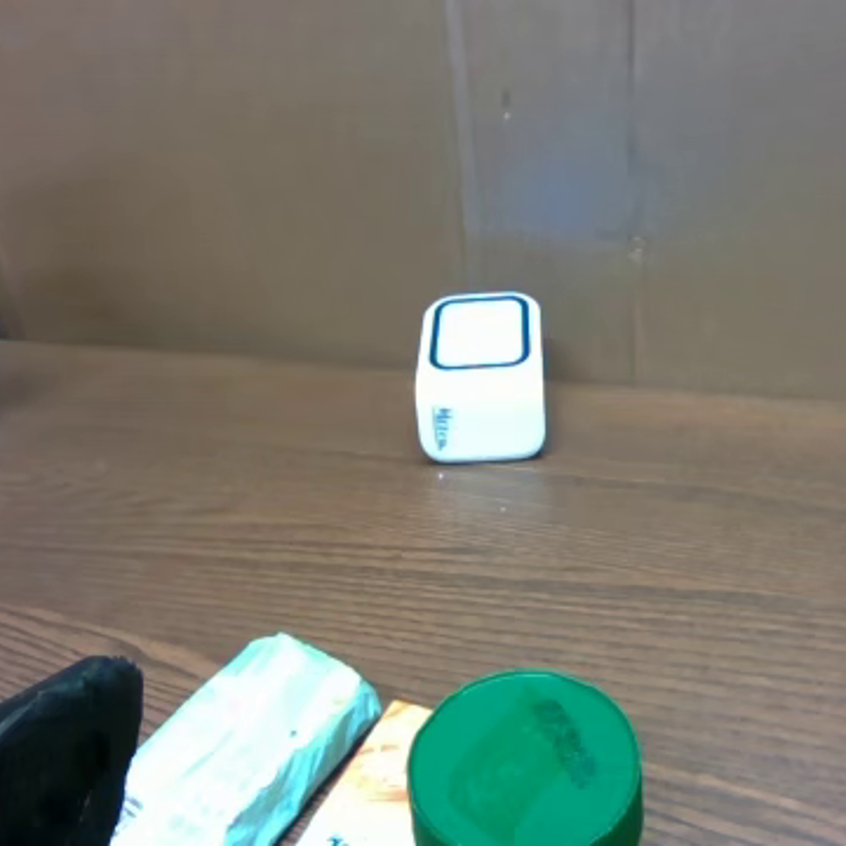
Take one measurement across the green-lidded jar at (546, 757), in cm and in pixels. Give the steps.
Physical span ≈ 6.3 cm
Endpoints: (410, 757), (638, 757)
Apparent span = 638 - 410 = 228 px
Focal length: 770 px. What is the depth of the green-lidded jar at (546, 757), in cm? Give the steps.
Distance = focal length · physical span / apparent span = 770 · 6.3 / 228 = 21.3 cm
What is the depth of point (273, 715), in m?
0.305
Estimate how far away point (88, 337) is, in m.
0.905
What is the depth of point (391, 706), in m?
0.317
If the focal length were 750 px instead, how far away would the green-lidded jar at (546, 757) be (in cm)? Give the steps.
Distance = focal length · physical span / apparent span = 750 · 6.3 / 228 = 20.7 cm
